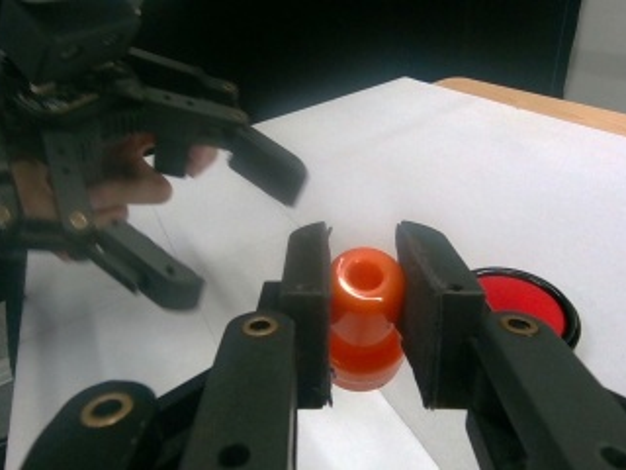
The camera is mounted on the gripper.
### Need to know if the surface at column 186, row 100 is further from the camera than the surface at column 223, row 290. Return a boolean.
false

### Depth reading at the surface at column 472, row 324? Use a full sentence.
Seen from the camera, the surface at column 472, row 324 lies at a depth of 2.8 inches.

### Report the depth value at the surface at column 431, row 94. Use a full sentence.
The surface at column 431, row 94 has a depth from the camera of 20.6 inches.

